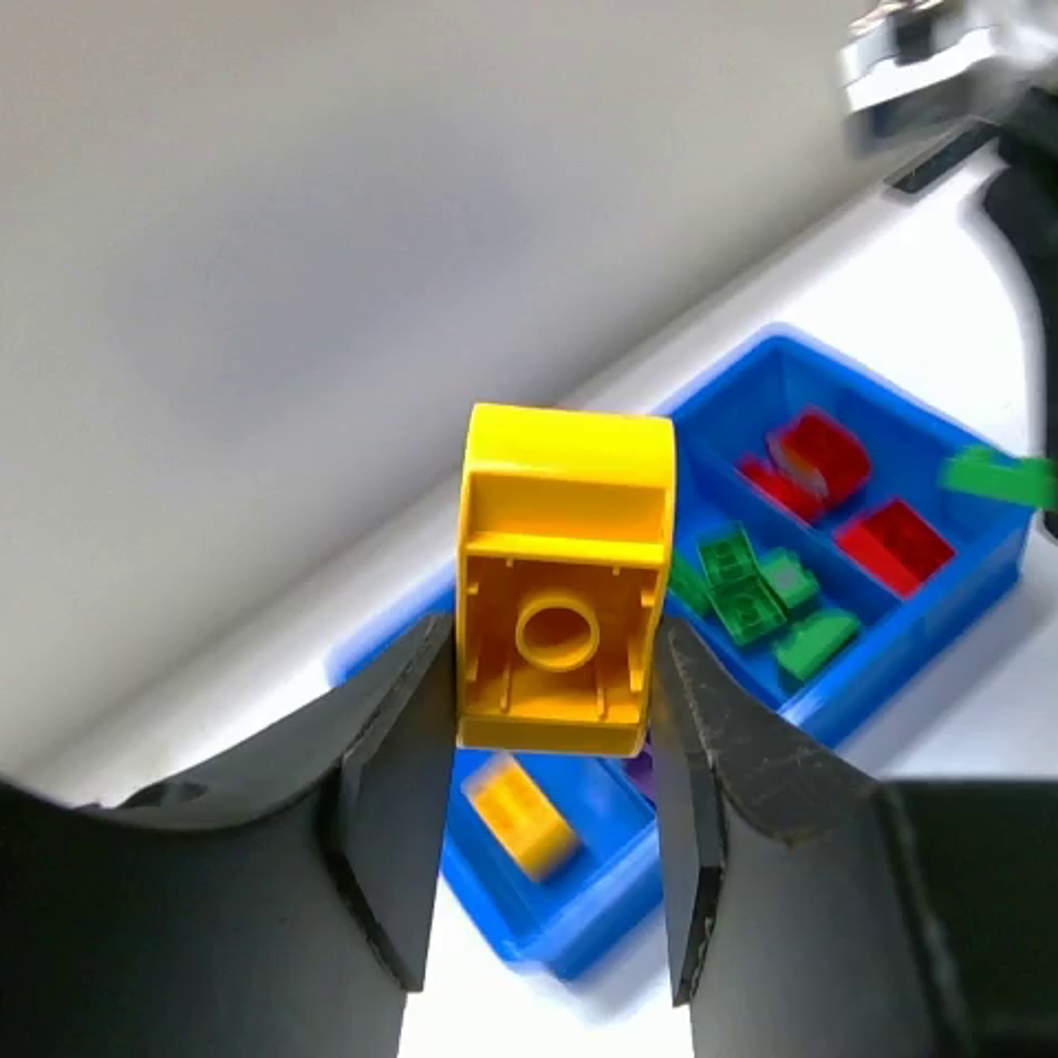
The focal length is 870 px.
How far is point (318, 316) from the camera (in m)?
0.53
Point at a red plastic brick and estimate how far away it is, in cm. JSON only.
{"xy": [893, 541], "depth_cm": 49.0}
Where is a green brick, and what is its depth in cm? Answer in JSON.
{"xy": [814, 640], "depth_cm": 46.1}
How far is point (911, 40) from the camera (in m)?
0.25
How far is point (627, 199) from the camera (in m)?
0.61
